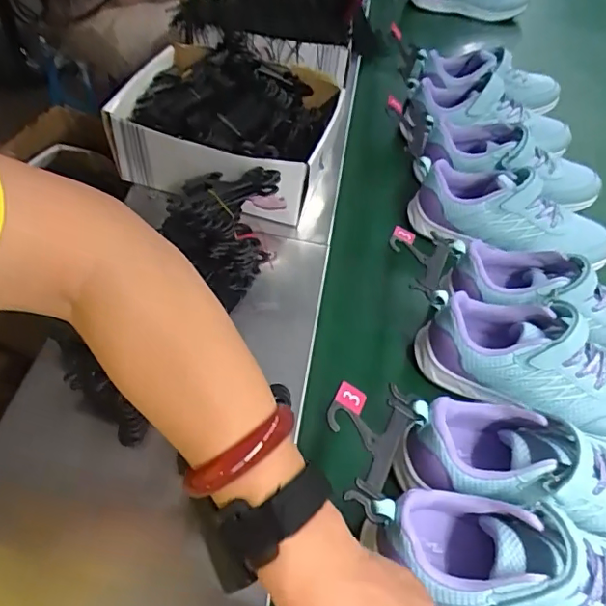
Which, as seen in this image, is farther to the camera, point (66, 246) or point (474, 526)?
point (474, 526)

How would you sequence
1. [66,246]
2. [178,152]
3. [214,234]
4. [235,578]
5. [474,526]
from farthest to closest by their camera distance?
[178,152], [214,234], [474,526], [235,578], [66,246]

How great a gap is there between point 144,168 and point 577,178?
1.765 ft

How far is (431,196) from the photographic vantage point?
0.654 m

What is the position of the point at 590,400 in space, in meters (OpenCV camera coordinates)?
(0.262, 0.089, 0.498)

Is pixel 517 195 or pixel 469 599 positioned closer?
pixel 469 599

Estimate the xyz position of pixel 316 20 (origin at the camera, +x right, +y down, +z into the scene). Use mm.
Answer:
(22, -439, 849)

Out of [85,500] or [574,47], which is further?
[574,47]

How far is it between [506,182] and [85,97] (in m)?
1.190

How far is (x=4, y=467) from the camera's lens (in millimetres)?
462

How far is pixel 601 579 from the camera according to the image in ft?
1.249

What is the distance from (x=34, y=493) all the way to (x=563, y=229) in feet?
1.989

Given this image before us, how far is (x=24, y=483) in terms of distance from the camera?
0.464 metres

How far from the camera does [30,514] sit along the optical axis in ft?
1.501

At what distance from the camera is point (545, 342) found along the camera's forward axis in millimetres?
485

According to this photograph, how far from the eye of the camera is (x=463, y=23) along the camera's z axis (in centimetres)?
107.9

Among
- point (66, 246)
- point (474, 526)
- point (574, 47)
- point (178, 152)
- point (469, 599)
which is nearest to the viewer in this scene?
point (66, 246)

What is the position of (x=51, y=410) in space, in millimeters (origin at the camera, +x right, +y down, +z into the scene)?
(-221, 94, 479)

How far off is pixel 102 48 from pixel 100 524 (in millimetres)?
1036

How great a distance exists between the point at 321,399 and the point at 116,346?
18.72 inches

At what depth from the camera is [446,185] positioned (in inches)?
25.44

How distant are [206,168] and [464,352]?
330 mm

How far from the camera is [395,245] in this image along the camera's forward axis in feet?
1.801
